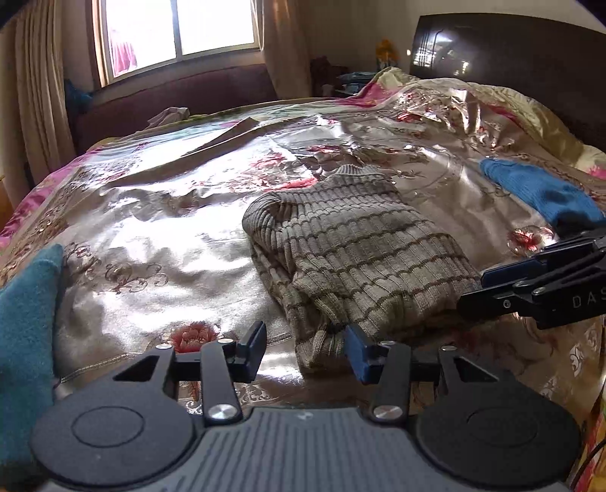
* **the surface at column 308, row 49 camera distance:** 171.4 cm
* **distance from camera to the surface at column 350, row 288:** 21.2 cm
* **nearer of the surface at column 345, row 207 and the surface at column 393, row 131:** the surface at column 345, row 207
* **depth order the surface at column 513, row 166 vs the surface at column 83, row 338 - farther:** the surface at column 513, row 166
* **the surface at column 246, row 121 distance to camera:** 85.6 cm
